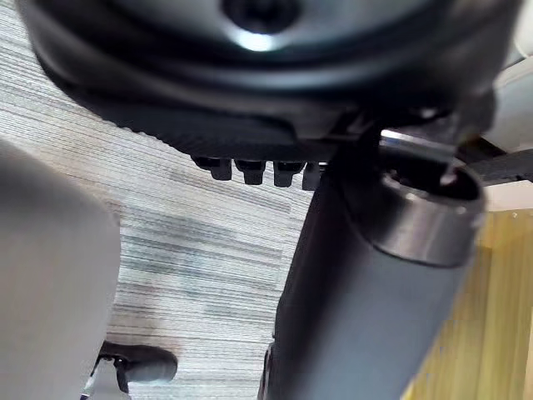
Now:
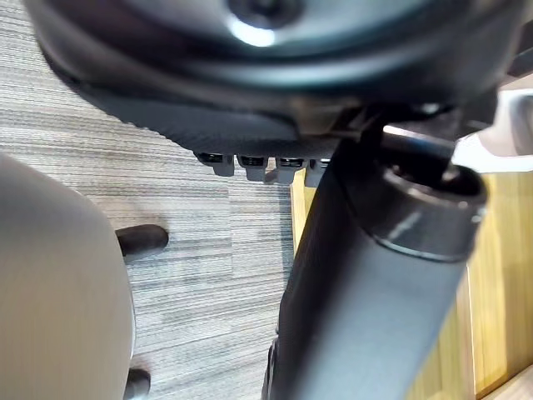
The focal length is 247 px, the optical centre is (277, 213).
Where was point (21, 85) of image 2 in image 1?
hidden
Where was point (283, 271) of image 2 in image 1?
hidden
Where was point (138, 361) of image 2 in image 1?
[173, 343]
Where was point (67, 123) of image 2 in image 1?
hidden
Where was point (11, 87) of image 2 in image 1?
hidden
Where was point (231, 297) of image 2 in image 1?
[268, 308]
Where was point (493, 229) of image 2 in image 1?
out of view
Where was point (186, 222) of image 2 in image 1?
[248, 226]
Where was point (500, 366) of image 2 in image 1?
out of view
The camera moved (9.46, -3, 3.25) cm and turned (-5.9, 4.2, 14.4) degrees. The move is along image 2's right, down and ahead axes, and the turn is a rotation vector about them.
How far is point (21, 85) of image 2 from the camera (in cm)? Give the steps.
Same point in image 1: hidden, so can't triangulate
Estimated depth ≈ 44.0 cm
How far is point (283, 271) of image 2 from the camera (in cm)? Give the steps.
Same point in image 1: hidden, so can't triangulate
Estimated depth ≈ 66.5 cm
